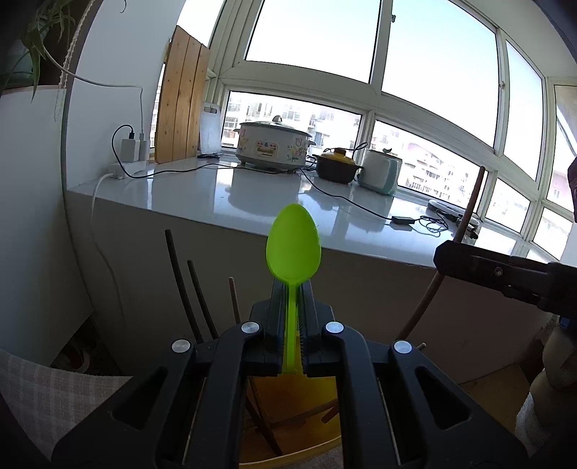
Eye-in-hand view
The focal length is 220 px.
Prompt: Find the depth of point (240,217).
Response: 29.9 centimetres

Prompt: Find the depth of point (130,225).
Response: 26.6 centimetres

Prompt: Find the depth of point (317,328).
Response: 8.0 centimetres

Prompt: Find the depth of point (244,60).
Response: 75.9 centimetres

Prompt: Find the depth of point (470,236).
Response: 45.2 centimetres

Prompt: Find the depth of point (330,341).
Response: 7.5 centimetres

